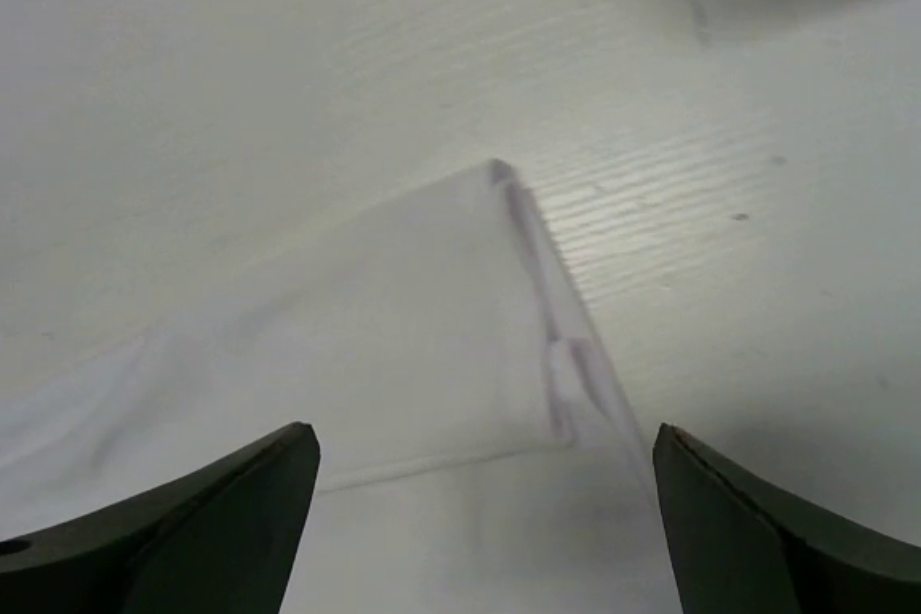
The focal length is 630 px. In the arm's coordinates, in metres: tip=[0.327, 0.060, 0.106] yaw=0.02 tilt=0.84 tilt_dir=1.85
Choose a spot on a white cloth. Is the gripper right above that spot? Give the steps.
White cloth: pixel (484, 558)
Going straight down, the gripper lands at: (563, 395)
Error right in the image ≈ -0.031 m
Error up in the image ≈ -0.068 m
Image right, in the arm's axes = (cos(yaw), sin(yaw)) = (cos(0.02), sin(0.02)) = (1.000, 0.020)
Image up, in the arm's axes = (-sin(yaw), cos(yaw)) = (-0.020, 1.000)
Move = error right × image right + error up × image up = -0.031 × (1.000, 0.020) + (-0.068) × (-0.020, 1.000) = (-0.030, -0.069) m
Target = tip + move = (0.327, 0.060) + (-0.030, -0.069) = (0.297, -0.009) m
Distance to move = √((-0.030)² + (-0.069)²) = 0.075 m
Lined up (within 0.02 m)? 0.075 ≥ 0.02, so no
